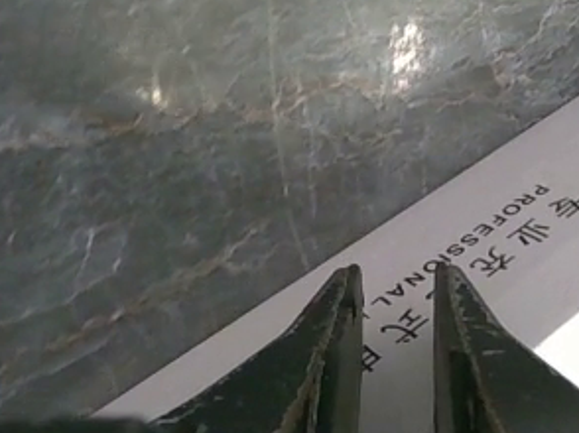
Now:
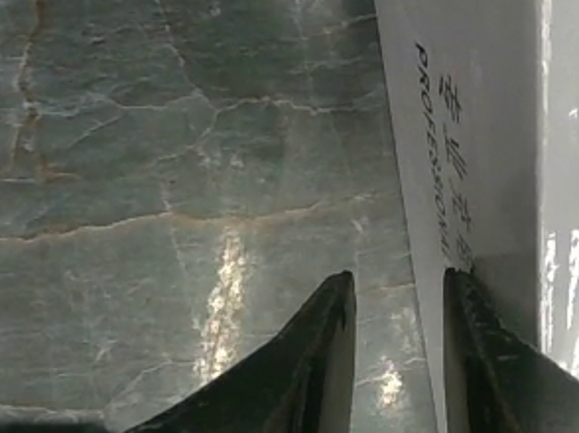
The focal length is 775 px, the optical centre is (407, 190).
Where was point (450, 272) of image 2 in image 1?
on the gripper
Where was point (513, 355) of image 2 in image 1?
on the gripper
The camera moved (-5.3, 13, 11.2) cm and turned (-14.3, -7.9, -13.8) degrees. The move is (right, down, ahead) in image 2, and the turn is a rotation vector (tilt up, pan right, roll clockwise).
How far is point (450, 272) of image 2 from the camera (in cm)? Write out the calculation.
In image 1: it moves with the camera, so can't triangulate
Estimated depth ≈ 14.1 cm
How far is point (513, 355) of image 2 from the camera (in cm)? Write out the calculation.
In image 1: it moves with the camera, so can't triangulate
Estimated depth ≈ 9.9 cm
